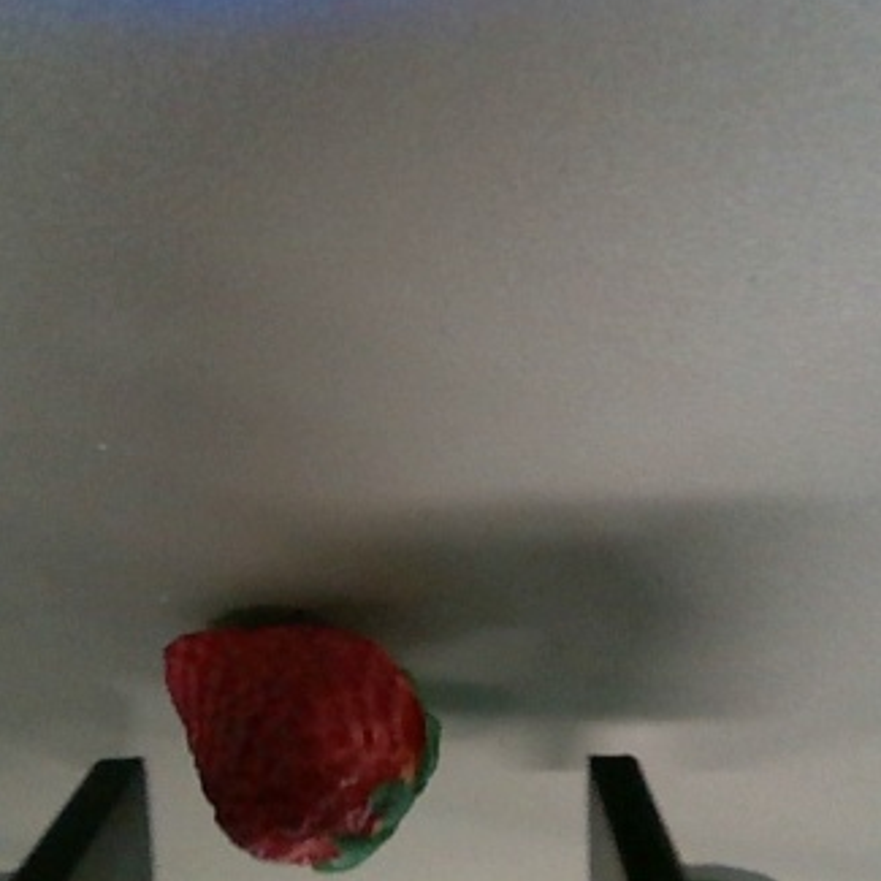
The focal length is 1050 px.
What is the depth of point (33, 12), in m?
0.099
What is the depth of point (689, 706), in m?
0.162
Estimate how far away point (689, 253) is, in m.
0.114
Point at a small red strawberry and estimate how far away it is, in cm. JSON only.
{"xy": [307, 725], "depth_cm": 13.4}
